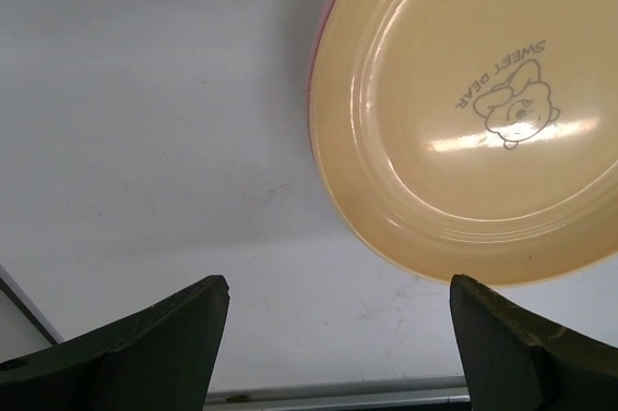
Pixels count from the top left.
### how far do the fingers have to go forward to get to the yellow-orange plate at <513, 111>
101 mm

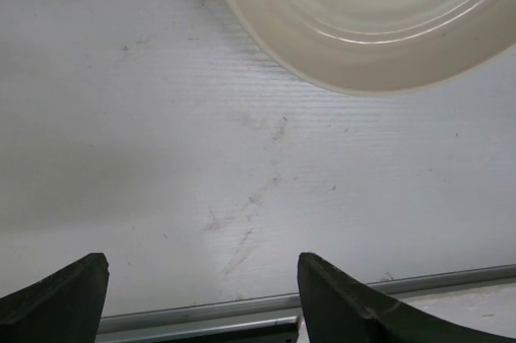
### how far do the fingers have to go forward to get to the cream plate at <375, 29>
111 mm

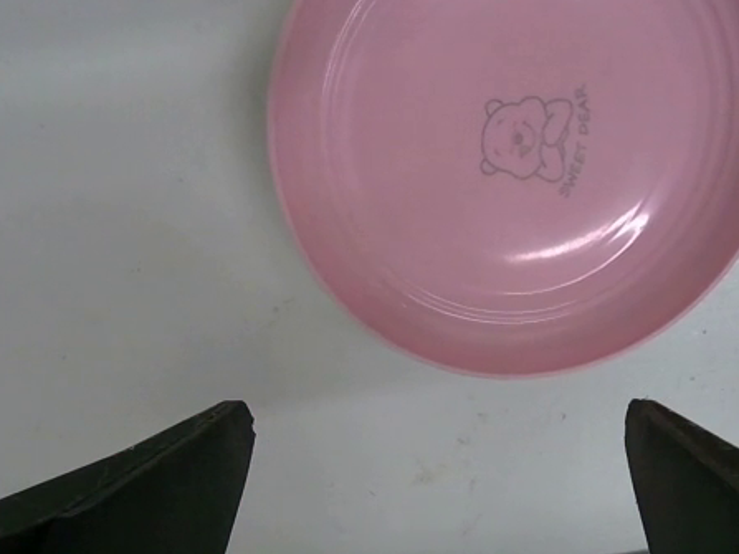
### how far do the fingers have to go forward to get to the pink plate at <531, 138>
148 mm

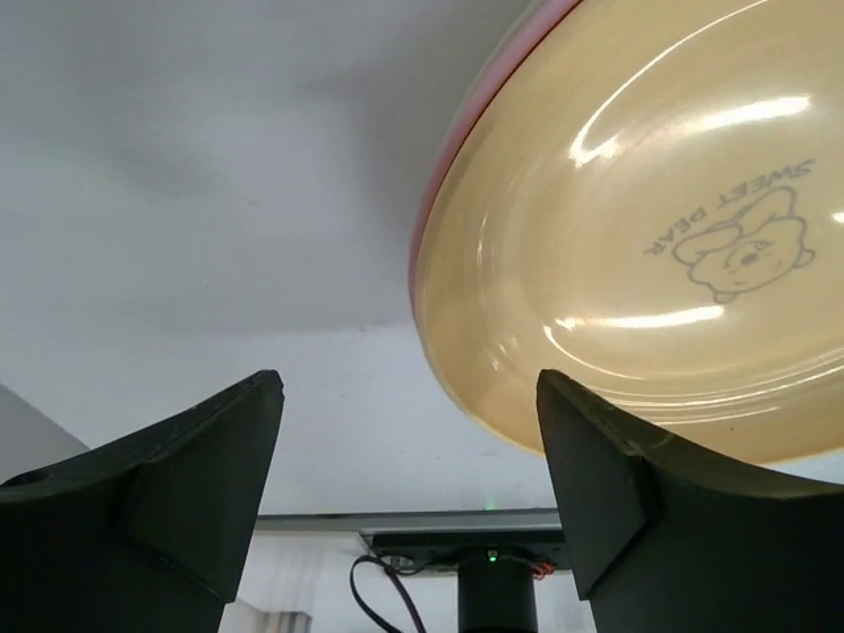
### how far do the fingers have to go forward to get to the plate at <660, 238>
34 mm

